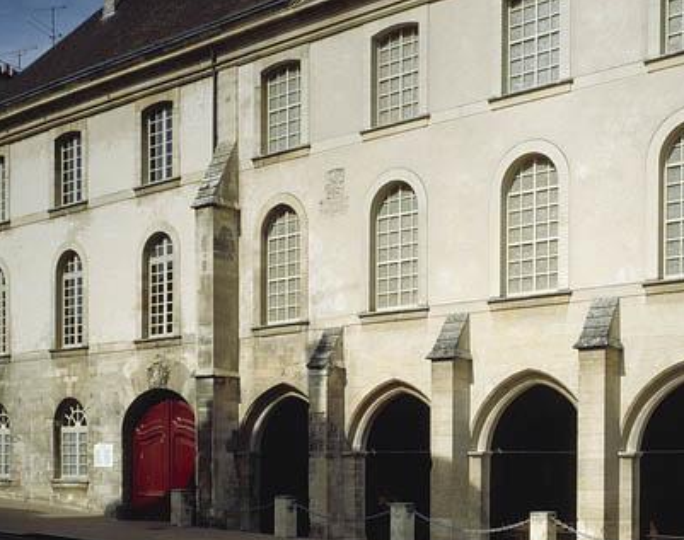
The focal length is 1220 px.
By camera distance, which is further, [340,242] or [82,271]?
[82,271]

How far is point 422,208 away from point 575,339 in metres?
3.89

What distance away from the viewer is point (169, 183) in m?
25.7

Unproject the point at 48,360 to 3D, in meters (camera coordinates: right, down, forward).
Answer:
(-6.69, 2.04, 28.84)

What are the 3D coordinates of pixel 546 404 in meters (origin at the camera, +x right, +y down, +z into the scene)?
(3.70, 2.44, 22.00)

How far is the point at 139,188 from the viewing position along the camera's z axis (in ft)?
86.7

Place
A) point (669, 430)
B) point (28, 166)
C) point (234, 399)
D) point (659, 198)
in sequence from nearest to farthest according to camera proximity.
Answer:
point (659, 198) < point (669, 430) < point (234, 399) < point (28, 166)

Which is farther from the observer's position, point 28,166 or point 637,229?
point 28,166

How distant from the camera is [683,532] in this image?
19833mm

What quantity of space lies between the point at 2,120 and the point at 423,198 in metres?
14.0

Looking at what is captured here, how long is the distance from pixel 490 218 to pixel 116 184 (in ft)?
35.2

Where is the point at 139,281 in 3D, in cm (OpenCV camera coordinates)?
(-428, 23, 2635)

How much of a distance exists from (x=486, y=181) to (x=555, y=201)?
1.31 meters

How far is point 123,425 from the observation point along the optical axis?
26602 mm

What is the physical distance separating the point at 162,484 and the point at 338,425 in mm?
5887

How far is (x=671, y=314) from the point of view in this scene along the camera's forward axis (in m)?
16.7

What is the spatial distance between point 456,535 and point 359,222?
18.8 feet

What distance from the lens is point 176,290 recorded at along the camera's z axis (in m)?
25.4

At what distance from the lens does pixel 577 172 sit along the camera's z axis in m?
18.2

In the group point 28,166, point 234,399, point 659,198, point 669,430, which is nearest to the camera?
point 659,198

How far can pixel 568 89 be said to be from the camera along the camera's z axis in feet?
60.2

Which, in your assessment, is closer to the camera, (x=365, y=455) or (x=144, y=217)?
(x=365, y=455)

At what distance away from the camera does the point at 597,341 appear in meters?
17.1
